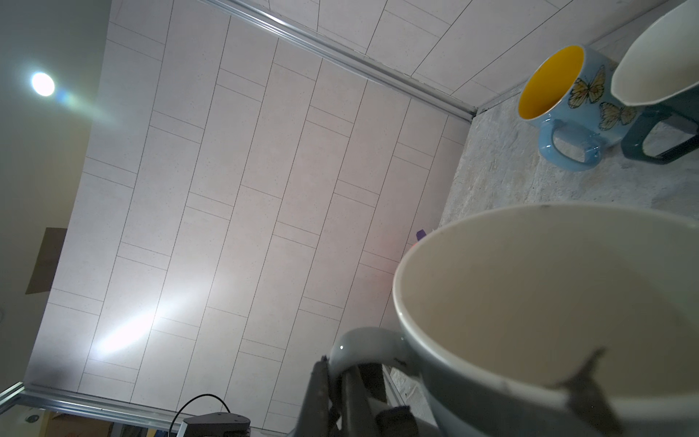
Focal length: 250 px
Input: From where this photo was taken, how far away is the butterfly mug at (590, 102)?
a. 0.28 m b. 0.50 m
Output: a
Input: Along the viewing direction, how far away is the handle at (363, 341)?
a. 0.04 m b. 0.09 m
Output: b
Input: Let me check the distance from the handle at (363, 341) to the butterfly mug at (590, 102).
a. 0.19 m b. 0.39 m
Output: b
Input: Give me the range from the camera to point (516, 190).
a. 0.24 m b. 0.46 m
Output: b
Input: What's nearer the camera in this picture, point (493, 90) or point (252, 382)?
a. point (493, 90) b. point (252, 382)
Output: a
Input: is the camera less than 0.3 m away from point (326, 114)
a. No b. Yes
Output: a
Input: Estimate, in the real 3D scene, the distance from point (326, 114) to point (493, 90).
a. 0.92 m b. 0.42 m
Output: b
